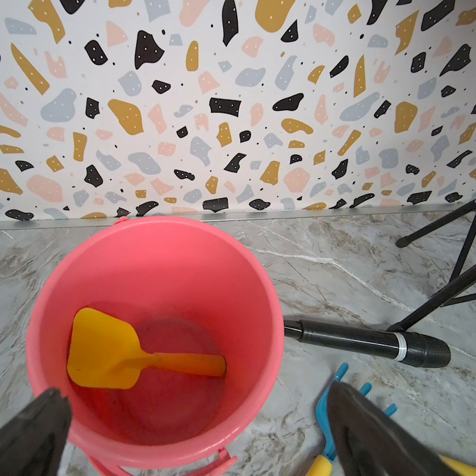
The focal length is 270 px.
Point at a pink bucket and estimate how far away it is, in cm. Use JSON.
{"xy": [164, 264], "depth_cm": 33.0}
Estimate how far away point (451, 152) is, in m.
0.554
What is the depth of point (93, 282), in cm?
28.2
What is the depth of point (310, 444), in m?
0.325
